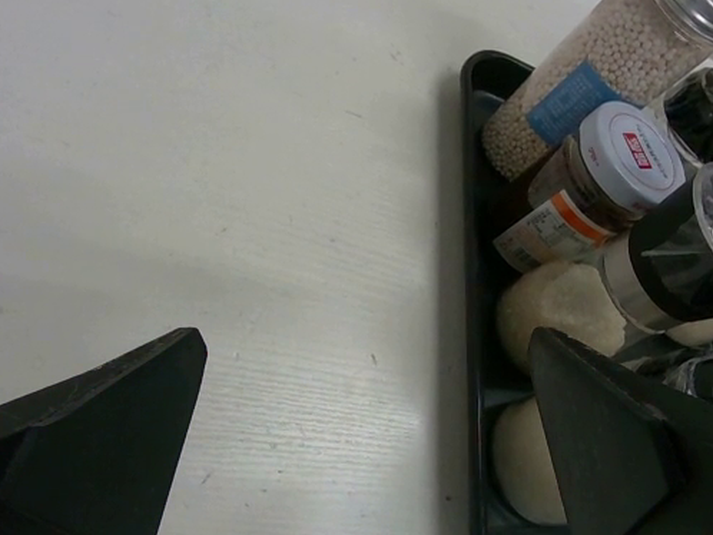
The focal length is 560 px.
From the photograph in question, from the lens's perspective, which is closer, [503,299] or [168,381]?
[168,381]

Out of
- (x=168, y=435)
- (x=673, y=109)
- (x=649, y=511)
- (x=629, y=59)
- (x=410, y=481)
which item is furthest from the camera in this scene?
(x=673, y=109)

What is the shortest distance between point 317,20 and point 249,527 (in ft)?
0.950

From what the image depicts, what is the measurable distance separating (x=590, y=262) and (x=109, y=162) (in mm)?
229

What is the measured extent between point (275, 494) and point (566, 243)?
0.619ft

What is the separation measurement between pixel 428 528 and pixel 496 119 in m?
0.247

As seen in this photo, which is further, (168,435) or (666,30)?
(666,30)

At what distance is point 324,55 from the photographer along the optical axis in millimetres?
341

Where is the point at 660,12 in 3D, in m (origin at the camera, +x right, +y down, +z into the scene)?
(0.143, -0.120, 0.257)

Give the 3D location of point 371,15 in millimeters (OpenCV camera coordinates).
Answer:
(10, -170, 377)

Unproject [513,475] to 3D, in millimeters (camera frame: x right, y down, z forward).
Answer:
(74, 98, 257)

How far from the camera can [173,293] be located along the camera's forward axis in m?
0.243

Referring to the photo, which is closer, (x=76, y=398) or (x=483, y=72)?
(x=76, y=398)

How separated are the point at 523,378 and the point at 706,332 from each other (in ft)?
0.504

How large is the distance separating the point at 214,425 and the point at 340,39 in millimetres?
248

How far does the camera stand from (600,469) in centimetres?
9.8

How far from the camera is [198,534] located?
208 millimetres

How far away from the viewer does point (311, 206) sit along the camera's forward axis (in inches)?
11.48

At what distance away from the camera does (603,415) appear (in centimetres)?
9.7

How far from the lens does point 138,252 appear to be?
0.800 ft

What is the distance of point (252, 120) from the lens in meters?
0.299

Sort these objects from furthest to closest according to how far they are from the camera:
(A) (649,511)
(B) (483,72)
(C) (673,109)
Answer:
(B) (483,72) > (C) (673,109) > (A) (649,511)

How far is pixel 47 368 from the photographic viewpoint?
0.211 meters
